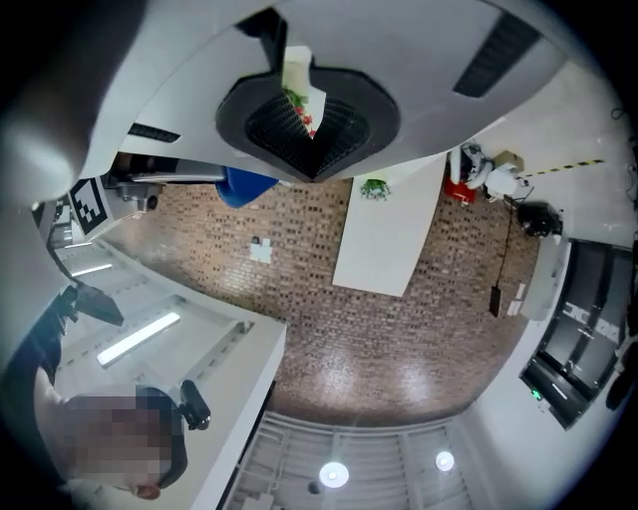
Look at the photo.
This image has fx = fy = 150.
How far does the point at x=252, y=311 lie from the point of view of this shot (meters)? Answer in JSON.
{"value_m": 2.09}

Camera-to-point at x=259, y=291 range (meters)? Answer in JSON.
{"value_m": 2.01}

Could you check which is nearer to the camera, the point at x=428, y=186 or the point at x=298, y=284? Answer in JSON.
{"value": "point at x=428, y=186"}

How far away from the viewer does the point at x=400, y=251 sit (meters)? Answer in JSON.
{"value_m": 1.50}

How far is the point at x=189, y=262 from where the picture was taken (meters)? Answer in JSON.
{"value_m": 2.13}

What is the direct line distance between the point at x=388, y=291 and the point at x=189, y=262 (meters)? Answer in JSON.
{"value_m": 3.02}

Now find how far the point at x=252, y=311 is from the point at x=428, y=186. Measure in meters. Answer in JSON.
{"value_m": 2.68}

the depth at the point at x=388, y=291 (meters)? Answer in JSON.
{"value_m": 1.69}

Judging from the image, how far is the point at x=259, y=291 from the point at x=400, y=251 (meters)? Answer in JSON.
{"value_m": 1.84}

